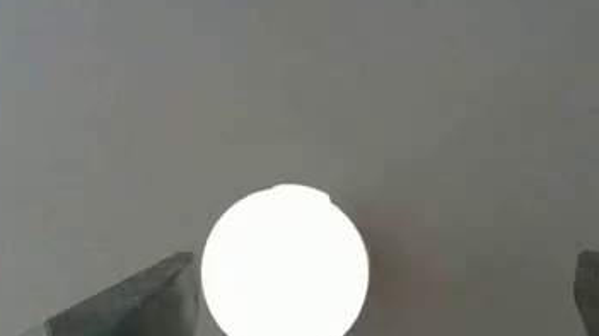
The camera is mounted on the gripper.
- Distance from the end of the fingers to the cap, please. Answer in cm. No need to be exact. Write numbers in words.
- Five centimetres
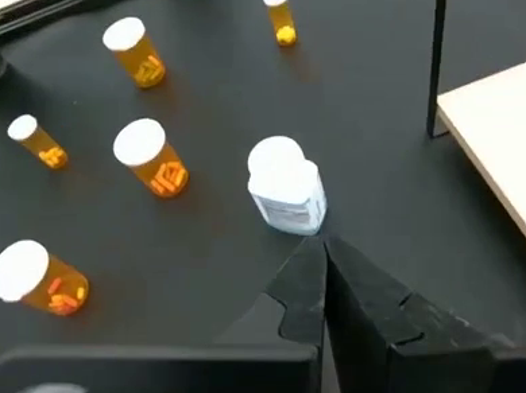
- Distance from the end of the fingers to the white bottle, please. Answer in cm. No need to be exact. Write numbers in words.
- Twenty centimetres
